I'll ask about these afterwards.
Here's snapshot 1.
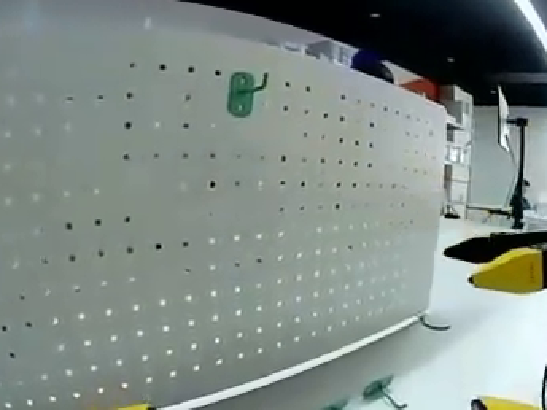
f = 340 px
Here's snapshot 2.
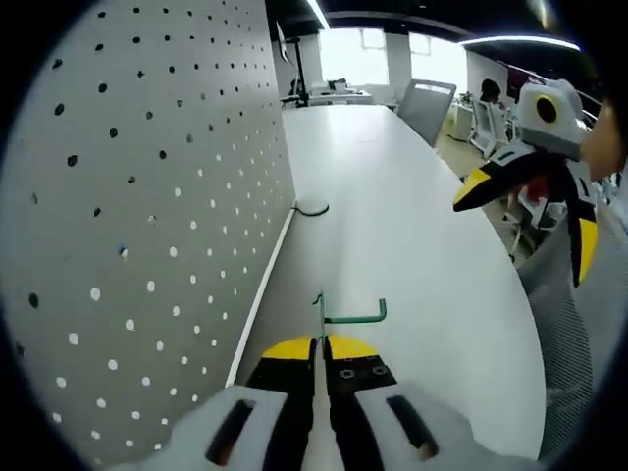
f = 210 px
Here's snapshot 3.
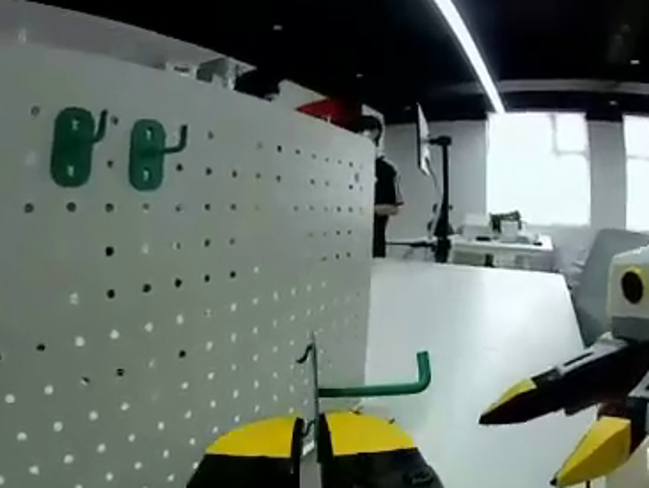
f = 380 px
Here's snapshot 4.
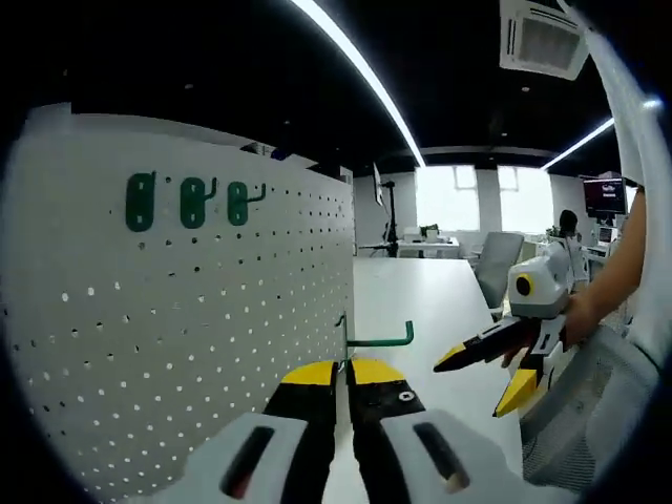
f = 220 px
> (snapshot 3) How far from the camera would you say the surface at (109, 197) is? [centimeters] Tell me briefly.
Roughly 19.2 cm from the viewpoint.
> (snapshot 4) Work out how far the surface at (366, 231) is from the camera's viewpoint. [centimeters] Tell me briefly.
Maybe 536.9 cm.
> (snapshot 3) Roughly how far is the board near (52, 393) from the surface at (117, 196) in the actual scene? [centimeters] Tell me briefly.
That's roughly 12.5 cm.
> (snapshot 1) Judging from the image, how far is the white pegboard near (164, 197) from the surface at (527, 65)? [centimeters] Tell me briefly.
roughly 520.4 cm
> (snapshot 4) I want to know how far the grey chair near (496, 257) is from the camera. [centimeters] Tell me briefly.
Around 97.2 cm.
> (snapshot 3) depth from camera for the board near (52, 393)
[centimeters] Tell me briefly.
I'd say 16.2 cm.
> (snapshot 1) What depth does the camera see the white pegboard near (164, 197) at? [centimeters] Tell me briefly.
I'd say 28.0 cm.
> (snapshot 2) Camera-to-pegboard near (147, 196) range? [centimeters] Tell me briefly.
8.1 cm.
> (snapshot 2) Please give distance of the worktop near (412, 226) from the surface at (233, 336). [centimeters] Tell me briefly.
~27.7 cm
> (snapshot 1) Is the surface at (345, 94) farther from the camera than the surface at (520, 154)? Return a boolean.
false
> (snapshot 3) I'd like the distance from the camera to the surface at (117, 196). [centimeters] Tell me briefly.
I'd estimate 19.7 cm.
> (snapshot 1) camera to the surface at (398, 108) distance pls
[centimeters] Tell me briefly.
It's about 43.1 cm away.
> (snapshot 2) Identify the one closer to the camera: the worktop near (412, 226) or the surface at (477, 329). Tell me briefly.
The surface at (477, 329), I think.
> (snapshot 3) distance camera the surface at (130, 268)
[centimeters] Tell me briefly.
20.9 cm or so.
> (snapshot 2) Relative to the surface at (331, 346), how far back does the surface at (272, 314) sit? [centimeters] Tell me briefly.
12.3 cm, approximately.
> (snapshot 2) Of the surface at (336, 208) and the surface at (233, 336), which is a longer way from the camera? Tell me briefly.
The surface at (336, 208), it's more distant.
